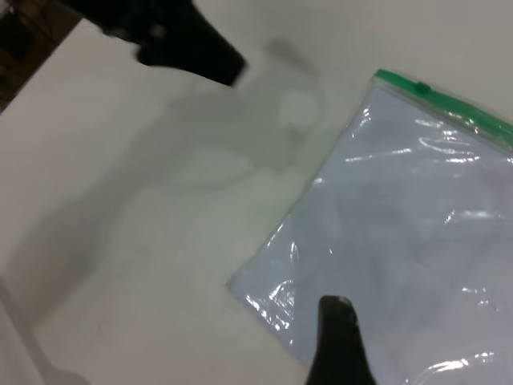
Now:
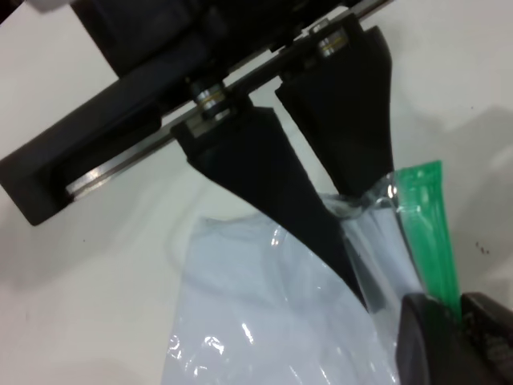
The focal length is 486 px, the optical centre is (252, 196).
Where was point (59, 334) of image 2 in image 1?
[128, 327]
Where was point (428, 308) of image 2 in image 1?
on the gripper
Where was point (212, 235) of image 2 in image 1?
[228, 224]
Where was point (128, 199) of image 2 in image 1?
[155, 222]
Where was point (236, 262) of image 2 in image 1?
[251, 234]
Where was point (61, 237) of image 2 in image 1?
[106, 264]
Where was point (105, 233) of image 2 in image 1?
[143, 249]
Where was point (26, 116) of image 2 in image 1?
[41, 192]
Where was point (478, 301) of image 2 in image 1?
on the gripper
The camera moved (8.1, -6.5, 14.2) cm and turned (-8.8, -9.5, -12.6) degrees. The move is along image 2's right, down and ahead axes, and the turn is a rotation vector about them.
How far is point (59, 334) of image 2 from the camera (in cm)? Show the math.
In image 1: (128, 327)
Lens distortion: small
With the camera's turn undone = (128, 327) rotated by (8.8, 9.5, 12.6) degrees = (197, 228)
Shift in x = 197 - 59 = 138 px
Pixels from centre = 197 - 252 = -55 px
Depth = (focal length * move right - pixels from centre * move ahead) / shift = (486 * 8.1 - (-55) * 14.2) / 138 = (3936.6 - (-781)) / 138 = 4717.6 / 138 = 34.2 cm
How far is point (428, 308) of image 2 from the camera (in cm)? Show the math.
In image 1: it moves with the camera, so can't triangulate
Depth by eye ≈ 11.4 cm
